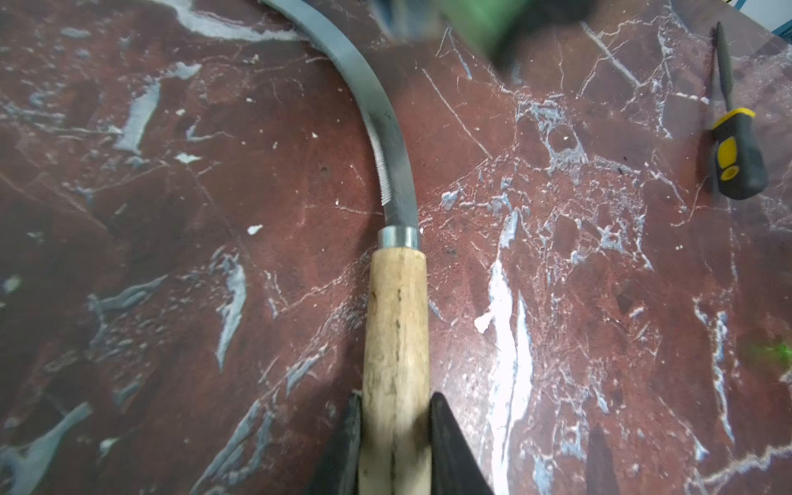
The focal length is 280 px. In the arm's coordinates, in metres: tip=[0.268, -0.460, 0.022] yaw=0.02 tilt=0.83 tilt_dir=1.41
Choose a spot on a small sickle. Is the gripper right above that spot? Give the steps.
Small sickle: at (397, 308)
Spot straight below the gripper: (395, 403)
Gap right in the picture ≈ -0.002 m
Gap up in the picture ≈ 0.028 m
Picture right, in the arm's axes = (cos(yaw), sin(yaw)) = (cos(0.02), sin(0.02)) = (1.000, 0.020)
Picture up, in the arm's axes = (-sin(yaw), cos(yaw)) = (-0.020, 1.000)
Move = gap right × picture right + gap up × picture up = -0.002 × (1.000, 0.020) + 0.028 × (-0.020, 1.000) = (-0.003, 0.028) m
New position = tip + move = (0.268, -0.460) + (-0.003, 0.028) = (0.265, -0.432) m
Length of the move = √((-0.003)² + 0.028²) = 0.028 m
Lined up (within 0.02 m)? 0.028 ≥ 0.02, so no
